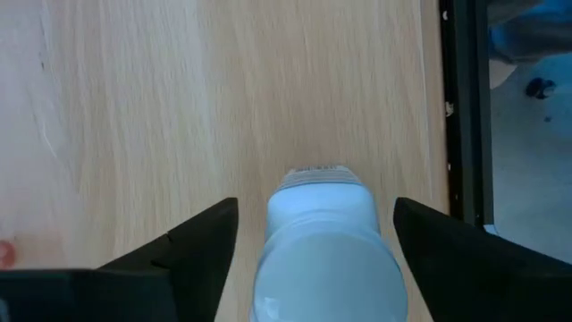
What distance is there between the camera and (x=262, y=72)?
15.3 cm

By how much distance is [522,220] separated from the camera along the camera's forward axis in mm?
968

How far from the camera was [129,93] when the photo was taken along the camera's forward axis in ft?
0.52

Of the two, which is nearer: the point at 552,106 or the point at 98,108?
the point at 98,108

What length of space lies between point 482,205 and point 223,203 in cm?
17.9

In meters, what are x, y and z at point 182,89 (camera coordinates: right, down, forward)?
(-0.057, -0.040, 0.156)

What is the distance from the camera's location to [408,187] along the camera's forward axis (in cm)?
15.2

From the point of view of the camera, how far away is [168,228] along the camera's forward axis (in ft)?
0.54

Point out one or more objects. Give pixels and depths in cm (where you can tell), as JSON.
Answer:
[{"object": "ribbed cap", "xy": [315, 177]}, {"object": "white medicine bottle", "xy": [322, 250], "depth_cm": 7.2}]

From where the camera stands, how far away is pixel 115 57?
0.16 meters

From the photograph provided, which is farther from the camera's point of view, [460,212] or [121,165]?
[460,212]

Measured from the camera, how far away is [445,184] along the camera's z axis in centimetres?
19.9

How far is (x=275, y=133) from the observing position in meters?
0.15

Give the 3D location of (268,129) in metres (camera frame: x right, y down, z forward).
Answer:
(-0.011, -0.018, 0.155)

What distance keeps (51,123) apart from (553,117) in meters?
1.25

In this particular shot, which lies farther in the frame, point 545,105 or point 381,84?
point 545,105

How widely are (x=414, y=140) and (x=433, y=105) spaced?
2.46 inches

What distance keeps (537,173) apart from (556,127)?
15.7 cm
